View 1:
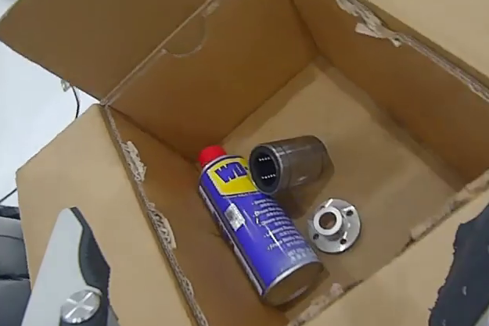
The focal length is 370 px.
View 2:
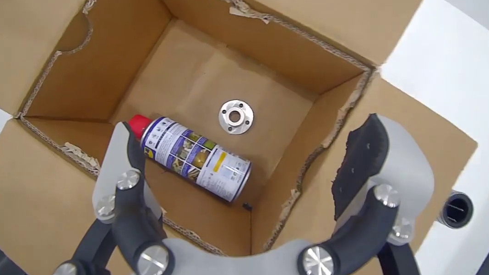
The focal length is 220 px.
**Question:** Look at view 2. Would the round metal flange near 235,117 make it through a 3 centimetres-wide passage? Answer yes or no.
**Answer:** No.

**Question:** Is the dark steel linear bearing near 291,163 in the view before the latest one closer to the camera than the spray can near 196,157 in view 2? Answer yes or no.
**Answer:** No.

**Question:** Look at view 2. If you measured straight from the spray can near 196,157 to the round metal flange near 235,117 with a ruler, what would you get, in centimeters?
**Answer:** 9.7 centimetres.

